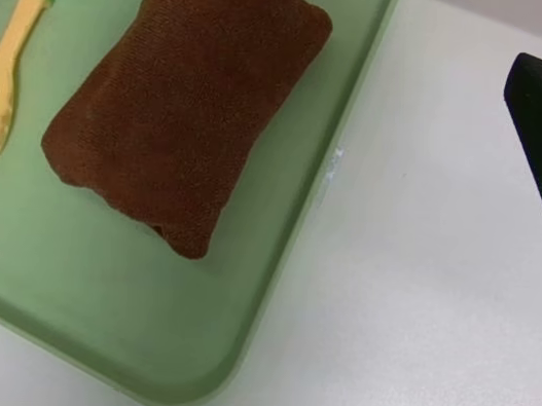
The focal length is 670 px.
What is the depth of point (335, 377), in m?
0.291
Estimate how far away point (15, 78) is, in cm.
34.8
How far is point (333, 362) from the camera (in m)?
0.293
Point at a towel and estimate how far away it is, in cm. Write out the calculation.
Location: (191, 90)
Endpoints: (114, 45), (258, 136)
Apparent size = √((258 − 114)² + (136 − 45)²) = 170 px
Actual size ≈ 7.3 cm
Distance = focal length × actual size ÷ apparent size = 670 × 7.3 ÷ 170 = 28.8 cm
